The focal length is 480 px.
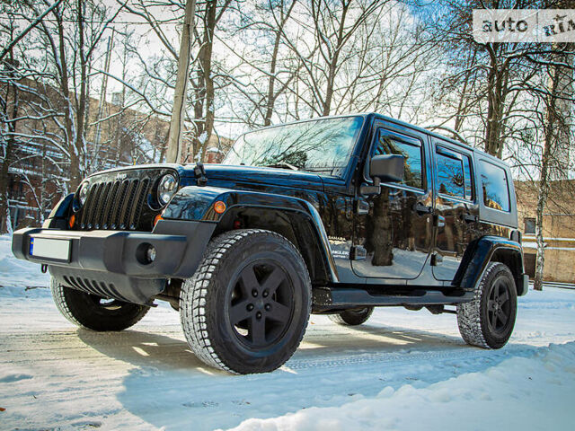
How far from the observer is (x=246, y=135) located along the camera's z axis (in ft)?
16.9

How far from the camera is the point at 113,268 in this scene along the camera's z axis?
2.63m

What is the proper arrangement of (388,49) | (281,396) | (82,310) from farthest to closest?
(388,49) → (82,310) → (281,396)

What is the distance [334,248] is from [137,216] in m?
1.43

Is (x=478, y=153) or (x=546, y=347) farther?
(x=478, y=153)

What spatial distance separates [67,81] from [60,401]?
47.5 feet

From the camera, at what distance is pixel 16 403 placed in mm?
2213

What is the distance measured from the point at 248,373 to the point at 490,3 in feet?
48.5

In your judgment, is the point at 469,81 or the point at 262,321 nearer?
the point at 262,321

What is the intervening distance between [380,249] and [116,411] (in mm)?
2457

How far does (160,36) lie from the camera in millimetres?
9711

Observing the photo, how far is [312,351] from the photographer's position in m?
4.14

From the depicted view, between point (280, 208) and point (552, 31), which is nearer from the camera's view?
point (280, 208)

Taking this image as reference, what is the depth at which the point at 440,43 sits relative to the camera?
14117 mm

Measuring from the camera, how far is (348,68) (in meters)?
15.6

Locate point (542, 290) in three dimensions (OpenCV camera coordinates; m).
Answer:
(8.98, 2.64, 16.92)

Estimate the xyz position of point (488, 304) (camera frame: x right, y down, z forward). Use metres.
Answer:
(2.14, 0.95, 5.11)

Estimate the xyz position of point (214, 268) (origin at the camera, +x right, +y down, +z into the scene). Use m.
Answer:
(-0.42, 0.30, 2.79)

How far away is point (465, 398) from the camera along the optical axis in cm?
262

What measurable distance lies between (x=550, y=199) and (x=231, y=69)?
13356 millimetres

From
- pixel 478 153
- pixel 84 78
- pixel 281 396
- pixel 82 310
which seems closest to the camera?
pixel 281 396

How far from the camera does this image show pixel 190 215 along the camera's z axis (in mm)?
2766

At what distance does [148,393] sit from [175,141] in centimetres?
588
